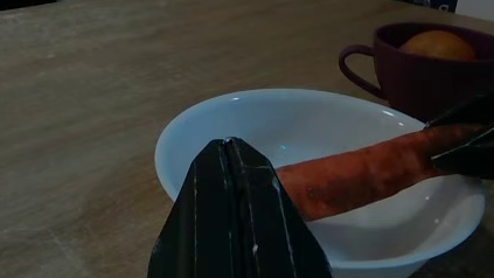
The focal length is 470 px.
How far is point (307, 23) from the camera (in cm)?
62.2
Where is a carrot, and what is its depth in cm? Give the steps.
Position in the image: (332, 186)
Opposite edges: (376, 144), (390, 196)
Size in the image = sqrt((390 - 376)**2 + (196 - 144)**2) = 54 px
Actual size ~ 2.5 cm
Depth = focal length * actual size / size in the image = 470 * 2.5 / 54 = 21.8 cm
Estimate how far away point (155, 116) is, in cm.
37.7
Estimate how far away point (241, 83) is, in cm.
43.7
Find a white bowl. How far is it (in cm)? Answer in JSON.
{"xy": [378, 244], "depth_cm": 23.9}
